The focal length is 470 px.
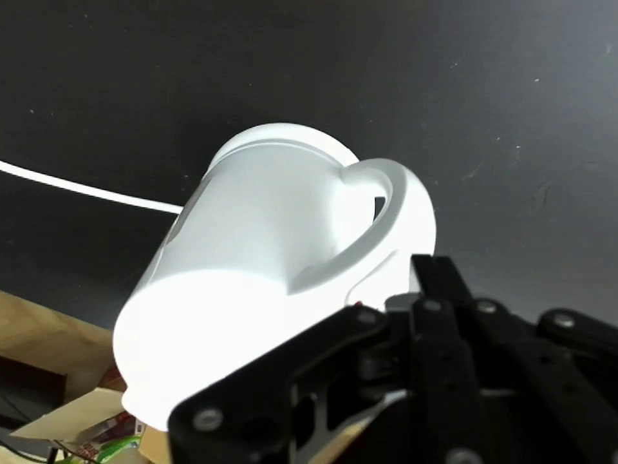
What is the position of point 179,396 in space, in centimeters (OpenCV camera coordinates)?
(-6.6, 8.5, 24.9)

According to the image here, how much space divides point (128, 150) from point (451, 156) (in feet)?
0.820

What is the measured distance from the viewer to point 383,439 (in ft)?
0.273

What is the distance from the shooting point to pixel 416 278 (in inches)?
5.91

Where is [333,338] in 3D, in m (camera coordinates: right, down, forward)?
(0.006, 0.025, 0.111)

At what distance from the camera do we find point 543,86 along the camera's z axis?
30.9 cm

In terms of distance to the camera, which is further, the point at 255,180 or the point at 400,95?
the point at 400,95

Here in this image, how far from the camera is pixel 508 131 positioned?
32.9 cm

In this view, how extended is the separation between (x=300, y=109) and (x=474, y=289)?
217 millimetres

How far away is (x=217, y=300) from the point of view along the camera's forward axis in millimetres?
218

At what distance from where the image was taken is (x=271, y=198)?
266mm

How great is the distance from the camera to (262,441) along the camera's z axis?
0.089 meters

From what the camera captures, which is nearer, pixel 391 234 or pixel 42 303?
pixel 391 234

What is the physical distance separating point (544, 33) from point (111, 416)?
1492 millimetres

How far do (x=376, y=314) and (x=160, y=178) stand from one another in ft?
1.018

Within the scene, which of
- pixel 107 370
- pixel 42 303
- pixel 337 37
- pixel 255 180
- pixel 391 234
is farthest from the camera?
pixel 107 370

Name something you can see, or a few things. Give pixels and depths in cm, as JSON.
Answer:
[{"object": "handle", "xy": [416, 220], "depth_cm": 22.4}]

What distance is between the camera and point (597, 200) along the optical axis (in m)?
0.348
